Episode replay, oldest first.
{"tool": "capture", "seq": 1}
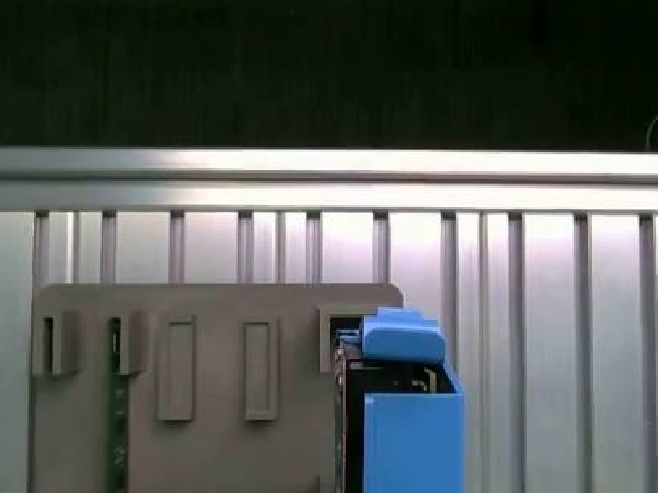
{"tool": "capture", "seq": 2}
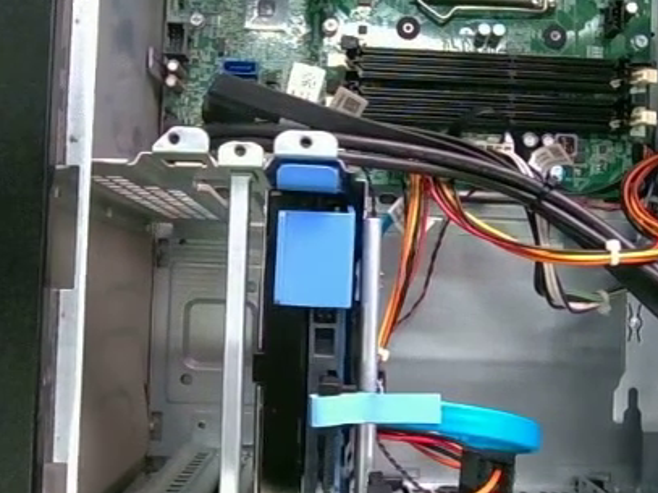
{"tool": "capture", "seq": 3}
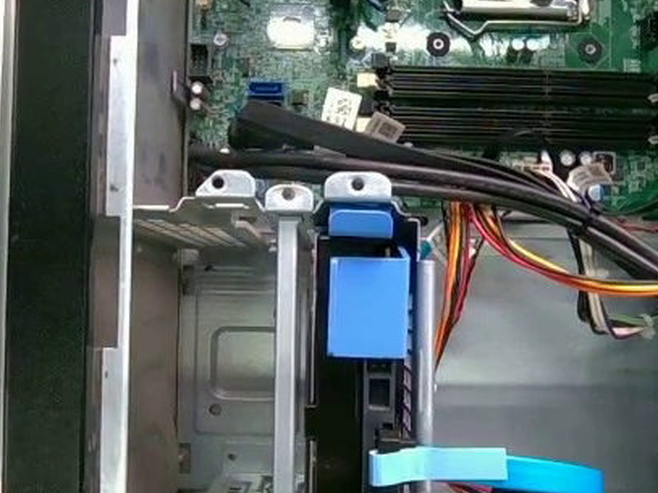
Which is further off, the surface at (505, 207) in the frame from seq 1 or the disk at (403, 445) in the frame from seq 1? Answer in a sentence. When the surface at (505, 207) in the frame from seq 1 and the disk at (403, 445) in the frame from seq 1 are compared by camera distance, the farther is the surface at (505, 207) in the frame from seq 1.
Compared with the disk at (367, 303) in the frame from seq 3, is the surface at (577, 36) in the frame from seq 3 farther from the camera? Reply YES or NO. YES
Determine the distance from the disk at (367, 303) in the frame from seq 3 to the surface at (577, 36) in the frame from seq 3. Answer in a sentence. Going straight from the disk at (367, 303) in the frame from seq 3 to the surface at (577, 36) in the frame from seq 3 covers 8.7 in.
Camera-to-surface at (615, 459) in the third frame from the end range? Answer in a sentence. The range from the camera to the surface at (615, 459) in the third frame from the end is 14.3 in.
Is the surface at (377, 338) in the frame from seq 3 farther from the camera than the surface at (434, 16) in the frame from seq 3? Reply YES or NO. NO
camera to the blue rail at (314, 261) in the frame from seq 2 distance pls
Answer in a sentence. The camera is separated from the blue rail at (314, 261) in the frame from seq 2 by 6.9 in.
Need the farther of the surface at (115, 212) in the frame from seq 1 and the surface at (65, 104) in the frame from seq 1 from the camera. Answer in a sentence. Measured from the camera, the farther of the surface at (115, 212) in the frame from seq 1 and the surface at (65, 104) in the frame from seq 1 is the surface at (65, 104) in the frame from seq 1.
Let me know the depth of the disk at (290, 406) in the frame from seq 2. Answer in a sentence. From the lens, the disk at (290, 406) in the frame from seq 2 is about 6.9 in away.
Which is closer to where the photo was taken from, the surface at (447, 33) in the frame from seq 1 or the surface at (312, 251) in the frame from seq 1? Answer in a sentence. Out of the surface at (447, 33) in the frame from seq 1 and the surface at (312, 251) in the frame from seq 1, closest to the camera is the surface at (312, 251) in the frame from seq 1.
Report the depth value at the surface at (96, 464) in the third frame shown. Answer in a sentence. The surface at (96, 464) in the third frame shown sits 5.9 in from the camera.
